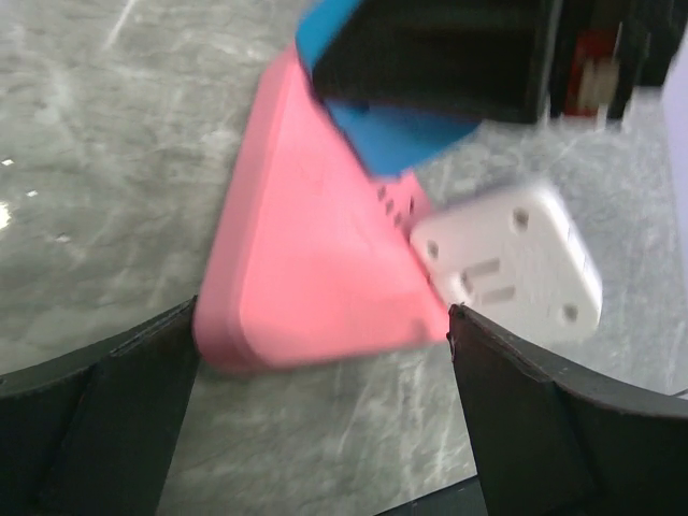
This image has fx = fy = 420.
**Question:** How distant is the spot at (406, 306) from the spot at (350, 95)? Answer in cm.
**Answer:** 7.8cm

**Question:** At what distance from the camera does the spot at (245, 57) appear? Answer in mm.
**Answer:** 181mm

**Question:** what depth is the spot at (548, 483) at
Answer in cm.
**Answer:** 7.5cm

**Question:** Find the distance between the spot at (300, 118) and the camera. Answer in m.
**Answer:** 0.148m

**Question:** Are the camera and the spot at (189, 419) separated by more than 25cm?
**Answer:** no

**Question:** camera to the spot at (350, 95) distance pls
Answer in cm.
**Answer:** 13.9cm

